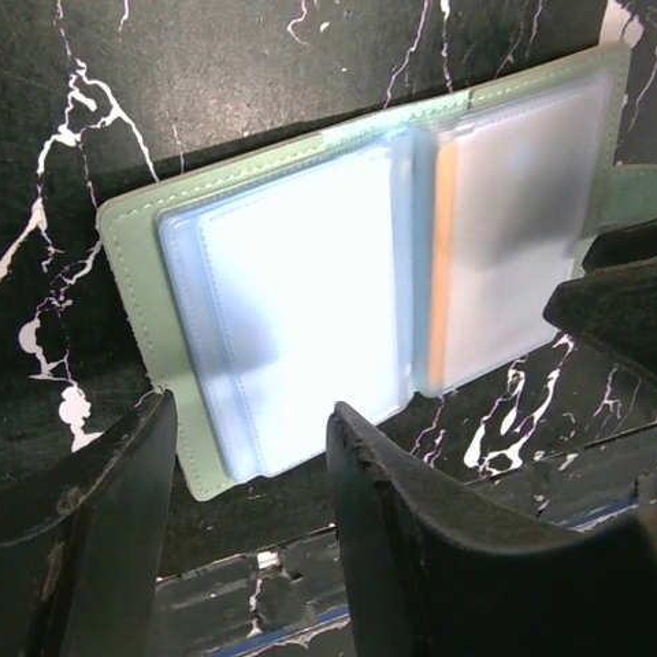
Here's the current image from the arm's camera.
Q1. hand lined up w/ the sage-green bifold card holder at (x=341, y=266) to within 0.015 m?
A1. no

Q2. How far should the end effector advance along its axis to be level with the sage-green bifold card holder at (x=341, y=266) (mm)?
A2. Looks like 38 mm.

